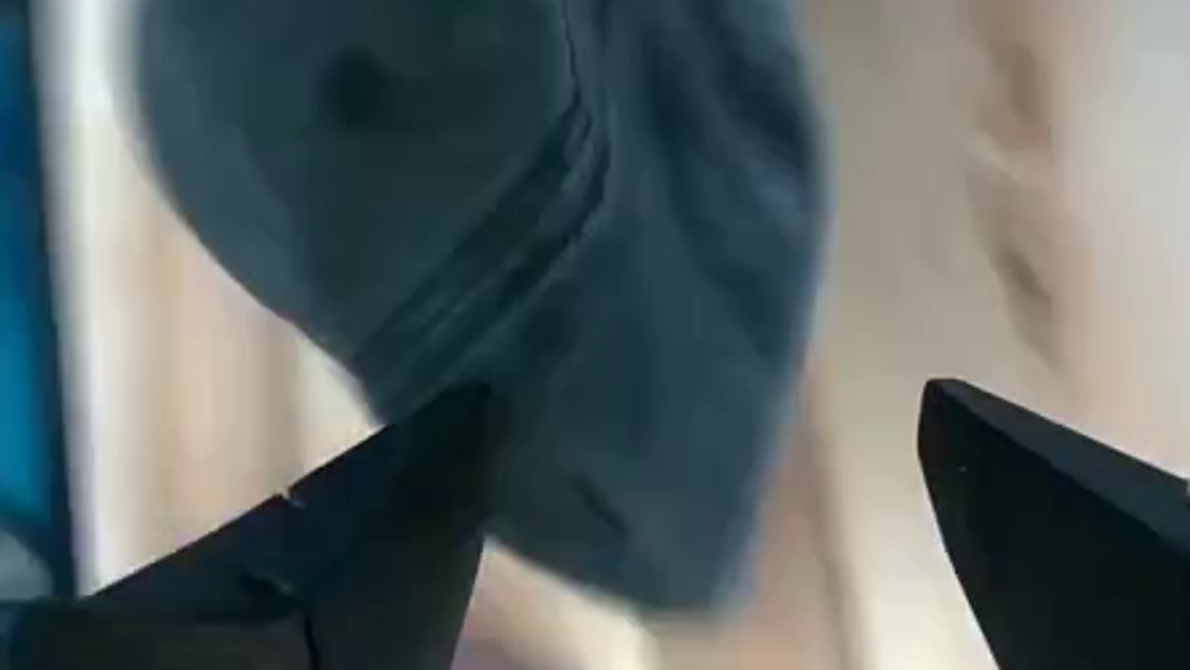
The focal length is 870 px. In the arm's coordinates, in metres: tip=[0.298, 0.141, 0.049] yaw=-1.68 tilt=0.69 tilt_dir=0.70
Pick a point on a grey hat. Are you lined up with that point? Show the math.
Grey hat: at (492, 158)
Spot straight below the gripper: (851, 394)
Error right in the image ≈ -0.034 m
Error up in the image ≈ 0.035 m
Image right, in the arm's axes = (cos(yaw), sin(yaw)) = (cos(-1.68), sin(-1.68)) = (-0.109, -0.994)
Image up, in the arm's axes = (-sin(yaw), cos(yaw)) = (0.994, -0.109)
Move = error right × image right + error up × image up = -0.034 × (-0.109, -0.994) + 0.035 × (0.994, -0.109) = (0.038, 0.030) m
New position = tip + move = (0.298, 0.141) + (0.038, 0.030) = (0.336, 0.171) m
Distance to move = √(0.038² + 0.030²) = 0.048 m
Lined up (within 0.02 m)? 0.048 ≥ 0.02, so no
